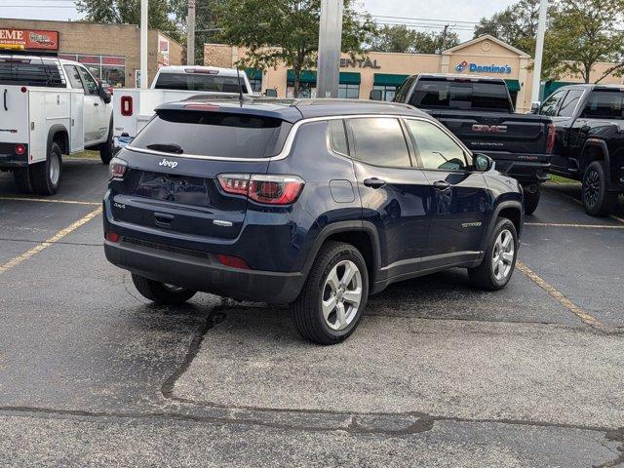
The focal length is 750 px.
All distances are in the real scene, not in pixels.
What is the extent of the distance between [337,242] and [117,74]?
4294 cm

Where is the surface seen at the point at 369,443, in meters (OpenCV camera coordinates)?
(0.29, 1.08, 3.88)

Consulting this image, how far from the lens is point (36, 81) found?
1284cm

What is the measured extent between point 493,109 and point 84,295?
8008 mm

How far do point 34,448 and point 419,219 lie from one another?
3417mm

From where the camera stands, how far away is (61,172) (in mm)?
13219

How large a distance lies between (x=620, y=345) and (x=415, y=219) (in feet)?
5.98

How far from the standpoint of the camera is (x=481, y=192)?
6793mm

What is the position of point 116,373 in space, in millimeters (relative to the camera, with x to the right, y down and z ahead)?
(-1223, 875, 4699)

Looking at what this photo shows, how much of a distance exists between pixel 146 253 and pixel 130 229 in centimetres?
24

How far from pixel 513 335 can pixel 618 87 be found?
9.27 m

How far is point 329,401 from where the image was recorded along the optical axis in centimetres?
440

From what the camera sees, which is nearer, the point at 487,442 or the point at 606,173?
the point at 487,442

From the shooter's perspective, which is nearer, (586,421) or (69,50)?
(586,421)

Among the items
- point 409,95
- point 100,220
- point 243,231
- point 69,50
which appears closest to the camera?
point 243,231

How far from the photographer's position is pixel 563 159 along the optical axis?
1338cm

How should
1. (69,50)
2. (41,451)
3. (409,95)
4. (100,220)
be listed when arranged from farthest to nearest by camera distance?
1. (69,50)
2. (409,95)
3. (100,220)
4. (41,451)

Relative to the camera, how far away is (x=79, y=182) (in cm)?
1302

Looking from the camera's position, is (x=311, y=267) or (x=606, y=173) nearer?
(x=311, y=267)

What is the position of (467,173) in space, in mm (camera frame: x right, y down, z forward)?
(1384, -542, 6684)

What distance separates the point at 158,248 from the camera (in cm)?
525

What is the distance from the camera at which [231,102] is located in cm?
552

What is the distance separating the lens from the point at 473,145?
10.5 meters
